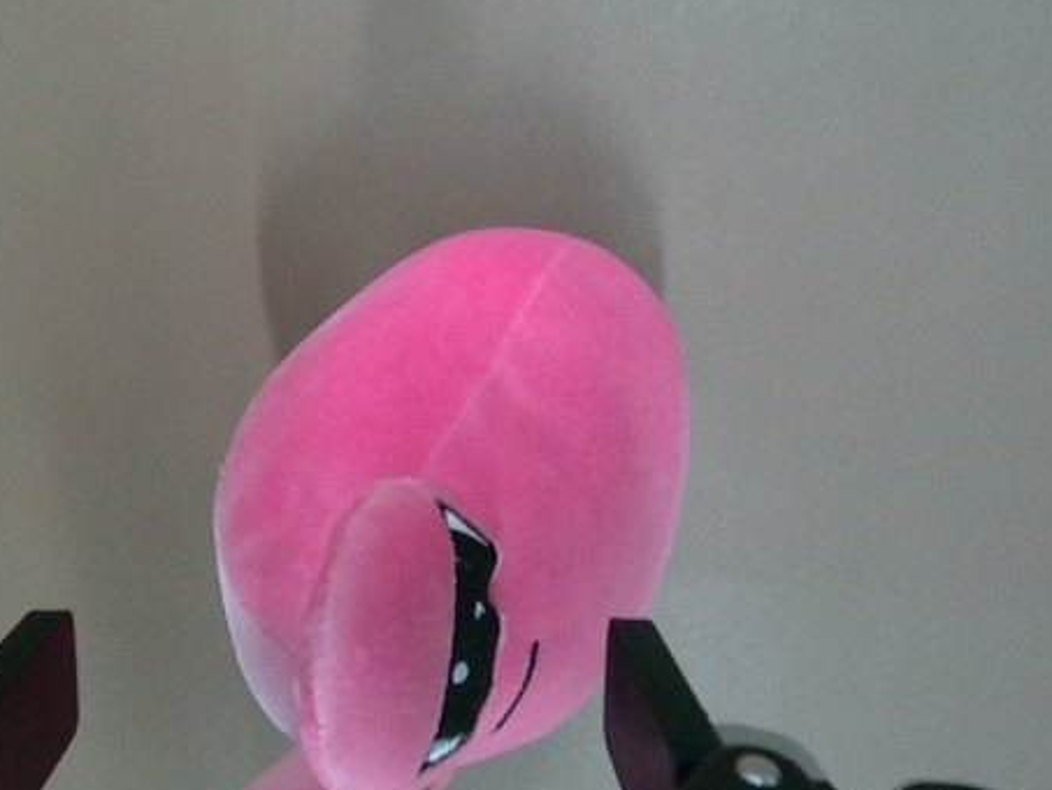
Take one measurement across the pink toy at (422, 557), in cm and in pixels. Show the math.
Physical size ≈ 13.0 cm
Edges: (219, 548), (662, 568)
Apparent size = √((662 − 219)² + (568 − 548)²) = 443 px
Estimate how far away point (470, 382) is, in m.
0.238
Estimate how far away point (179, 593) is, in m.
0.414
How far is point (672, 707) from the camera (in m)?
0.120
